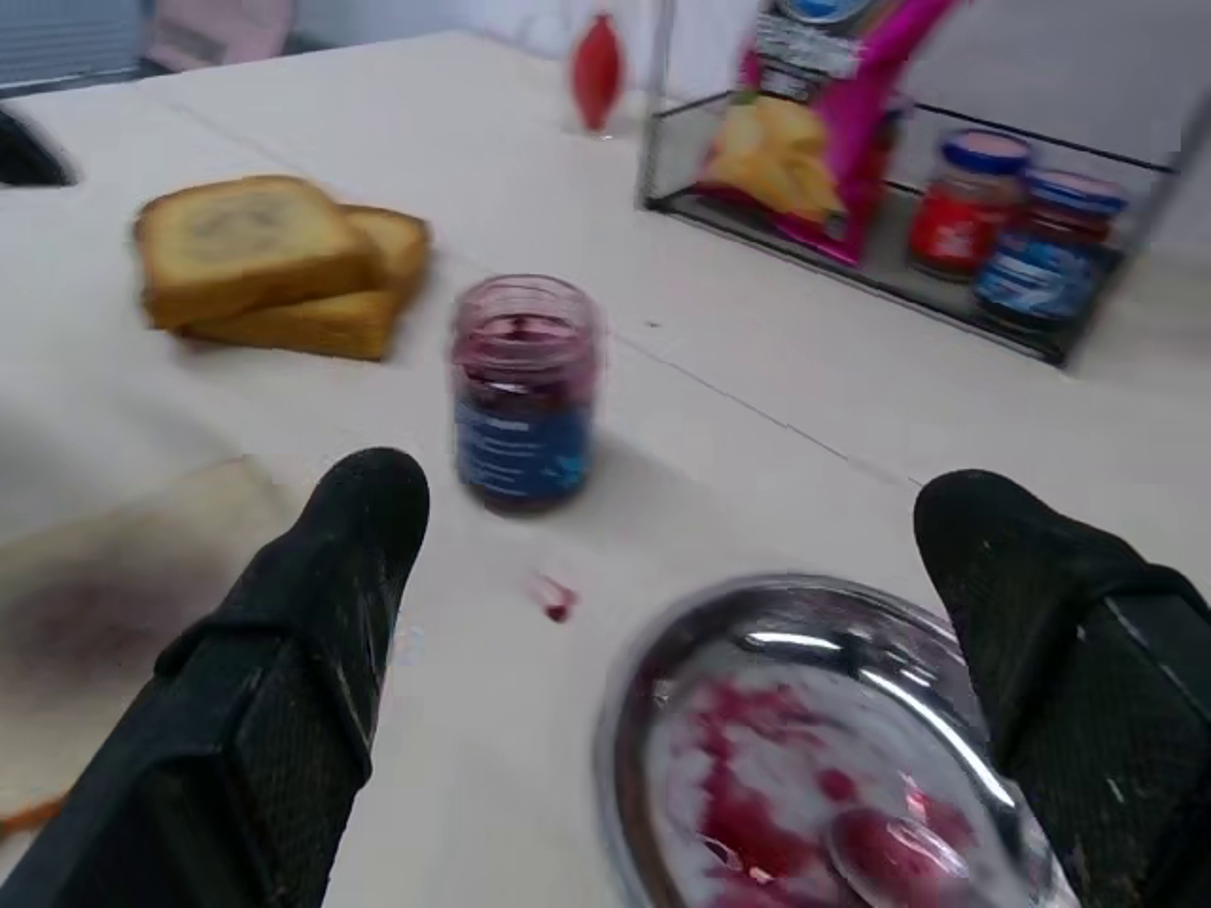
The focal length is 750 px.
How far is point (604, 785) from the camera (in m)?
0.199
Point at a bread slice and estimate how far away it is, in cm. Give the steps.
Pixel: (233, 246)
Endpoints: (144, 265), (350, 224)
Apparent size = √((350 − 144)² + (265 − 224)²) = 210 px
Real size ≈ 9.8 cm
Distance = focal length × real size / apparent size = 750 × 9.8 / 210 = 35.0 cm
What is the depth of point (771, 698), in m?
0.237
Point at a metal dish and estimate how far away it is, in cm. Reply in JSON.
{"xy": [880, 651], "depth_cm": 24.5}
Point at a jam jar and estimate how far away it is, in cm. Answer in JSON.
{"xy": [526, 360], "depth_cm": 25.3}
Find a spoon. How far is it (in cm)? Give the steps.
Pixel: (894, 859)
Endpoints: (831, 857), (962, 857)
Apparent size = 962 − 831 = 131 px
Real size ≈ 3.6 cm
Distance = focal length × real size / apparent size = 750 × 3.6 / 131 = 20.6 cm
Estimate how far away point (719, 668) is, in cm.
24.2
